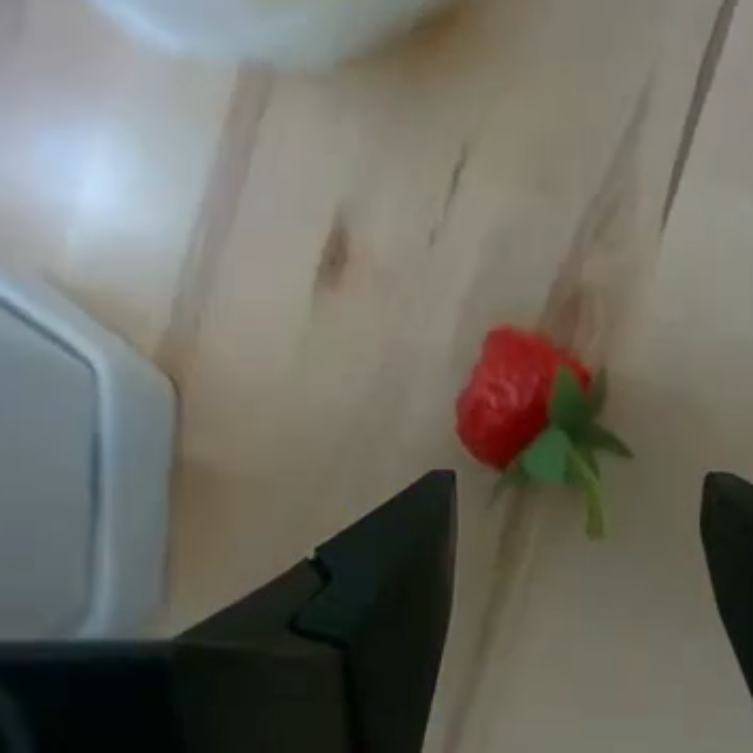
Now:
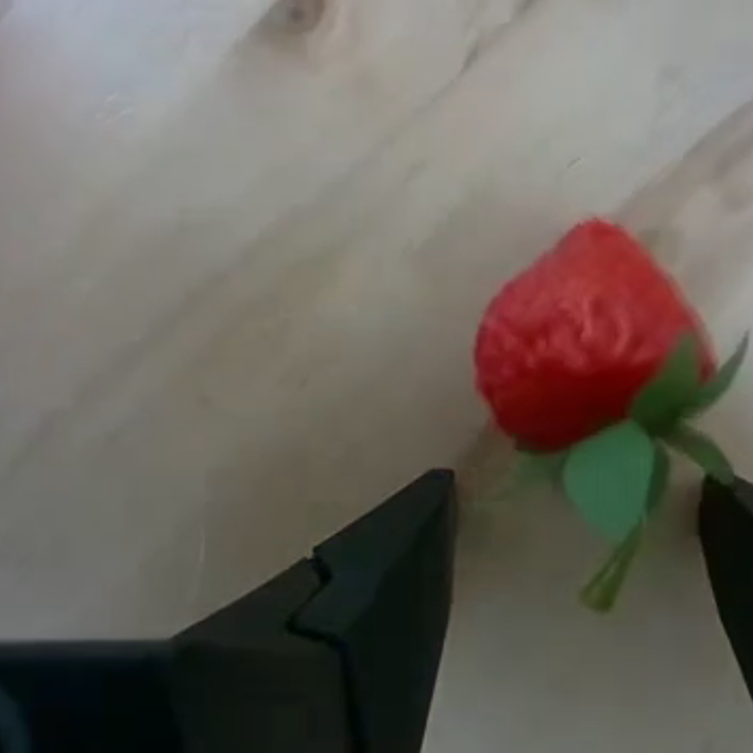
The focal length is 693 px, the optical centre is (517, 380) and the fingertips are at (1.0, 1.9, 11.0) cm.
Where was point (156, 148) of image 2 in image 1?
[294, 370]
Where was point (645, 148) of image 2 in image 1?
[549, 243]
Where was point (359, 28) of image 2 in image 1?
[367, 250]
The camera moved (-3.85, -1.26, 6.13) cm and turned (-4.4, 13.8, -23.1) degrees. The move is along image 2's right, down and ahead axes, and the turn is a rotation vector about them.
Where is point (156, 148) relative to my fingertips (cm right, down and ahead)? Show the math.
In image 1: (294, 370)
Lens distortion: small, but the shift is too small to rely on once the turn is undone
Depth ~ 11.1 cm
Right of the camera = (x - centre x) * depth / focal length = (156 - 517) * 11.1 / 693 = -5.8 cm
Down from the camera = (y - centre y) * depth / focal length = (148 - 380) * 11.1 / 693 = -3.7 cm
From the fingertips = (right, down, depth) - fingertips = (-5.8, -3.7, 11.1) - (1.0, 1.9, 11.0) = (-6.8, -5.6, 0.1) cm
Between the fingers? no
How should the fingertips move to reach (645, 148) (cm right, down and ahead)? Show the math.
In image 1: (549, 243)
Lens distortion: small
With the camera's turn undone = (549, 243) rotated by (4.4, -13.8, 23.1) degrees = (448, 177)
Disparity in x = 448 - 645 = -197 px
Pixels from centre = 448 - 517 = -69 px
Depth = (focal length * move right - pixels from centre * move ahead) / disparity = (693 * (-3.85) - (-69) * 6.13) / (-197) = (-2668.05 - (-422.97)) / (-197) = -2245.08 / (-197) = 11.4 cm
Right of the camera = (x - centre x) * depth / focal length = (645 - 517) * 11.4 / 693 = 2.1 cm
Down from the camera = (y - centre y) * depth / focal length = (148 - 380) * 11.4 / 693 = -3.8 cm
From the fingertips = (right, down, depth) - fingertips = (2.1, -3.8, 11.4) - (1.0, 1.9, 11.0) = (1.1, -5.7, 0.4) cm
Between the fingers? no
